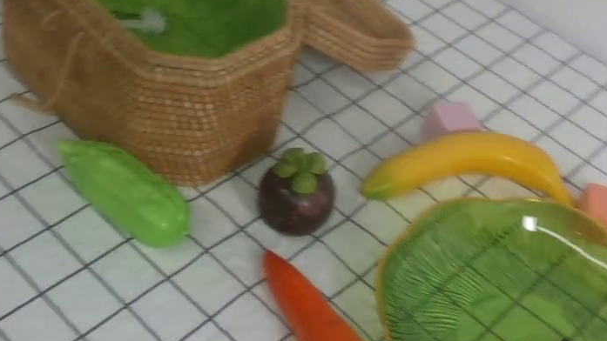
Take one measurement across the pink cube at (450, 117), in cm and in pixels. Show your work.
Real size ≈ 4.6 cm
Edge pixels: (423, 123), (474, 113)
Size in the image = √((474 - 423)² + (123 - 113)²) = 52 px
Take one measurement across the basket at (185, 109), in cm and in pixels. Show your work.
Real size ≈ 25.5 cm
Edge pixels: (4, 33), (282, 105)
Size in the image = √((282 - 4)² + (105 - 33)²) = 287 px
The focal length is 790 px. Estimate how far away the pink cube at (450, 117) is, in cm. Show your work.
Depth = focal length × real size / size in the image = 790 × 4.6 / 52 = 69.9 cm
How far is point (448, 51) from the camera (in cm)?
84.0
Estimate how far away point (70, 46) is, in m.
0.62
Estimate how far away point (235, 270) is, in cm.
61.2
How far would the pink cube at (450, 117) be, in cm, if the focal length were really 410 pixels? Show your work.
Depth = focal length × real size / size in the image = 410 × 4.6 / 52 = 36.3 cm
